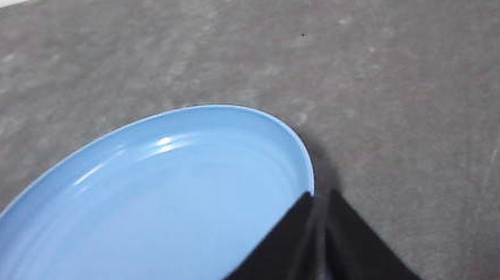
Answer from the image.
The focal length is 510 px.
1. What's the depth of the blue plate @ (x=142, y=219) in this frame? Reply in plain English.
Measured from the camera, the blue plate is 31.1 centimetres away.
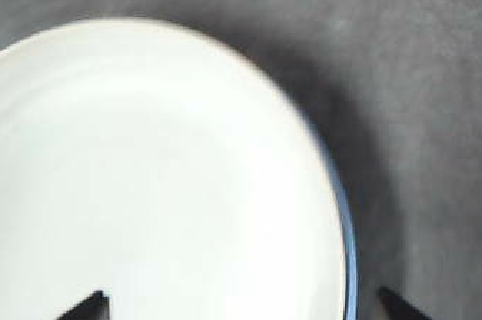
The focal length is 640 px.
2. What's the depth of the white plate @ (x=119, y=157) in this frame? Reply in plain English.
Measured from the camera, the white plate is 27.1 centimetres away.
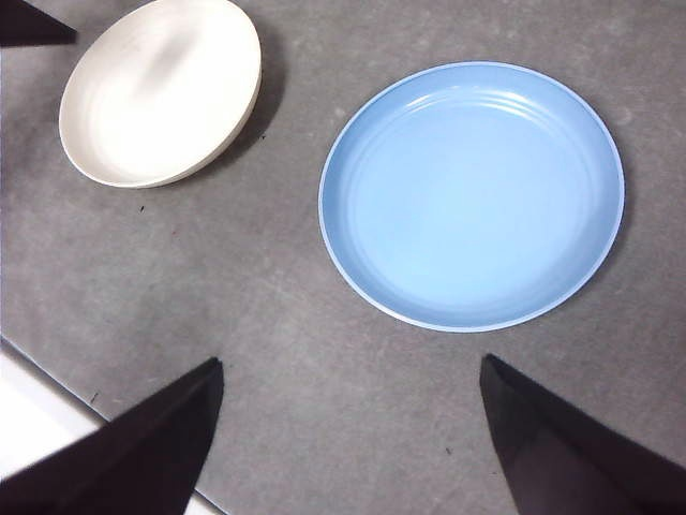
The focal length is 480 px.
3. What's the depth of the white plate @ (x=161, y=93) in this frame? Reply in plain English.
Measured from the camera, the white plate @ (x=161, y=93) is 45.0 centimetres away.
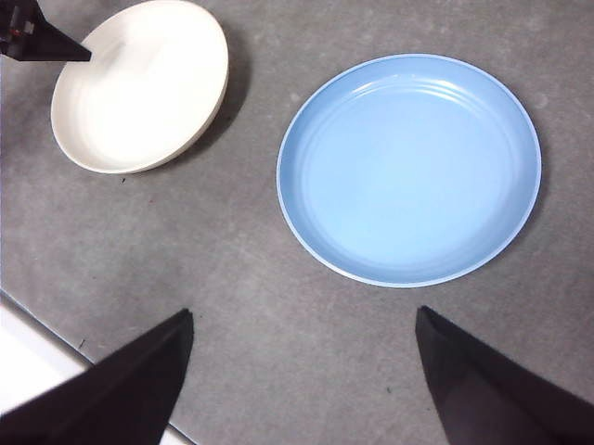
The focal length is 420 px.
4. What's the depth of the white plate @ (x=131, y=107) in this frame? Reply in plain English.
Measured from the camera, the white plate @ (x=131, y=107) is 43.5 centimetres away.
